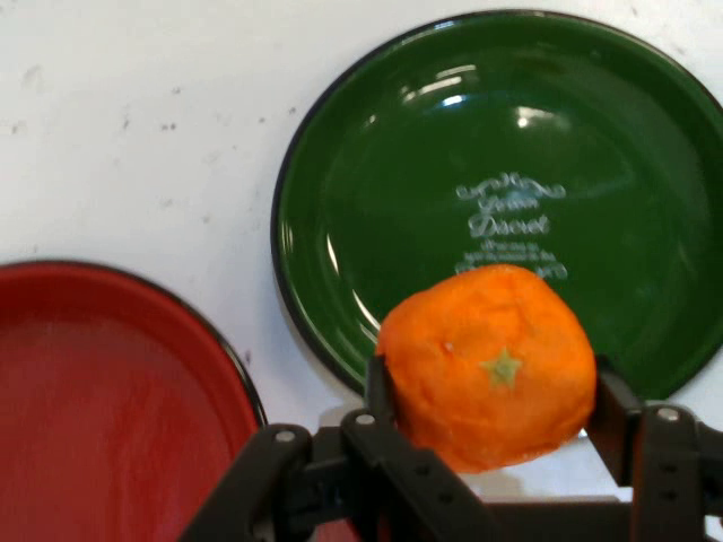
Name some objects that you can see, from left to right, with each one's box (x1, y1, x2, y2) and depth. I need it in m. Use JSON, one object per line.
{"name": "red plate", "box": [0, 262, 264, 542], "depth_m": 0.335}
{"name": "green plate", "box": [271, 11, 723, 399], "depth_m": 0.358}

